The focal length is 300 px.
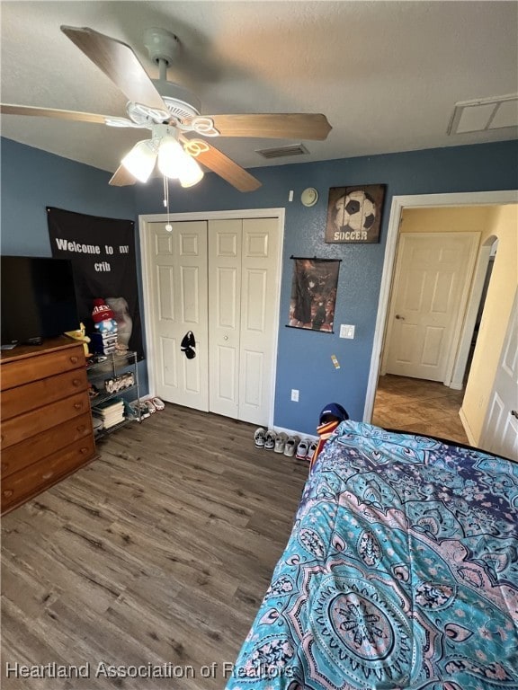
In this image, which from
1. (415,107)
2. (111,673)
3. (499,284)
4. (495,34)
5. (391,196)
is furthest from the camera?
(499,284)

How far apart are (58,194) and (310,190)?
2.06 meters

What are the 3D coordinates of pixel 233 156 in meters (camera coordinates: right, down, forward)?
(-0.20, -1.46, 2.30)

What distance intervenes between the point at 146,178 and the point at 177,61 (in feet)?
1.59

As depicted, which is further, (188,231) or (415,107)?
(188,231)

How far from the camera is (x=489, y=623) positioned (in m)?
0.83

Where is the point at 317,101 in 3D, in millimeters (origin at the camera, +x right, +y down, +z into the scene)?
(294, -1238, 1499)

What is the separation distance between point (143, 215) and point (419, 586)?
137 inches

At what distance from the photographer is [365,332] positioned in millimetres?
2438

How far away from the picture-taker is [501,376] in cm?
211

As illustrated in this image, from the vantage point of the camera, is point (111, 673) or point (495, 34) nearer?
point (495, 34)

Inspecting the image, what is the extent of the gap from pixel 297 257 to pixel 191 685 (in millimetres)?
2598

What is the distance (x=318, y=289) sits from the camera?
2.53 metres

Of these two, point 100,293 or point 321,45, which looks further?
point 100,293

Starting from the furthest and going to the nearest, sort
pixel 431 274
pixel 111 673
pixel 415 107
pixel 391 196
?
pixel 431 274
pixel 391 196
pixel 415 107
pixel 111 673

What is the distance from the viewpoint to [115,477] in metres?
2.33

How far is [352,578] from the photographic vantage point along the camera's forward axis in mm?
936

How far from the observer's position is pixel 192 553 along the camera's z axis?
1737 mm

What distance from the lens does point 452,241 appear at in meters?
4.08

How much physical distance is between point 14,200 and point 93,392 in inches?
64.2

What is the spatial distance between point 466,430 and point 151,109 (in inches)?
149

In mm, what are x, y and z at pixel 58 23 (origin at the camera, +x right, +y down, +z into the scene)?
(-723, -1162, 1068)

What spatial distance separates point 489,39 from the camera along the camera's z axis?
1059mm
